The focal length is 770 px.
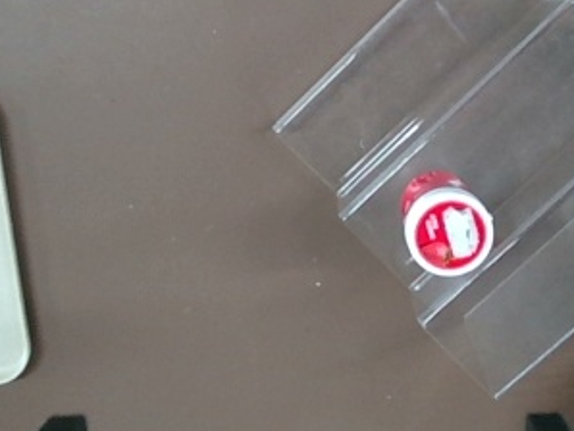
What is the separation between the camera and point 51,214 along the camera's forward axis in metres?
0.659

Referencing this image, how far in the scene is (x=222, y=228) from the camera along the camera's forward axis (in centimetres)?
64.6

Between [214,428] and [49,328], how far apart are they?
0.543ft

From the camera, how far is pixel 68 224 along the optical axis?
25.97 inches

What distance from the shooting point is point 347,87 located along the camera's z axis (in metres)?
0.604

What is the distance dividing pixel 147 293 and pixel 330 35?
0.874 feet

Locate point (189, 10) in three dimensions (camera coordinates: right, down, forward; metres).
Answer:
(-0.077, -0.163, 0.604)

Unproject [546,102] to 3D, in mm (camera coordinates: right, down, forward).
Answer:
(207, -90, 591)

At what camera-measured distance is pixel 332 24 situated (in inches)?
23.40

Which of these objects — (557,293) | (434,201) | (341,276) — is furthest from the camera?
(341,276)

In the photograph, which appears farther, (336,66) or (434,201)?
(336,66)

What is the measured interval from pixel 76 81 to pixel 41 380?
0.858 feet

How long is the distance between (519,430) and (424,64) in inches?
12.77

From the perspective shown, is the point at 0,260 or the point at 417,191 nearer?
the point at 417,191

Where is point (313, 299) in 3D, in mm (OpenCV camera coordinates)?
(22, 70, 650)

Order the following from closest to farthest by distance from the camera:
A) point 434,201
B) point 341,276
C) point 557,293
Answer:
point 434,201, point 557,293, point 341,276

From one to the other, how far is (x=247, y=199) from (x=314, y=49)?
135 mm

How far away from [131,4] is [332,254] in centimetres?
25.8

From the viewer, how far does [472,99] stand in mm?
591

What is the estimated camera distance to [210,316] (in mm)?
666

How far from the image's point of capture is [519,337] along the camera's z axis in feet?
2.019

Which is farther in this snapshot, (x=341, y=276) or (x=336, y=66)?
(x=341, y=276)

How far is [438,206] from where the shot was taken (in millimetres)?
421
